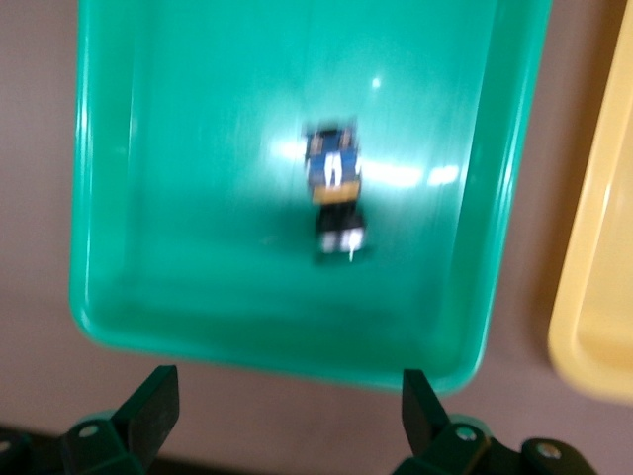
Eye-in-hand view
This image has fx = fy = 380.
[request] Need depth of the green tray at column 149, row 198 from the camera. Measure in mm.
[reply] 248
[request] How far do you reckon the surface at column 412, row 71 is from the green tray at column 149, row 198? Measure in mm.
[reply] 182
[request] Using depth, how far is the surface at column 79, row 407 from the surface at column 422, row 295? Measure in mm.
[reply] 255
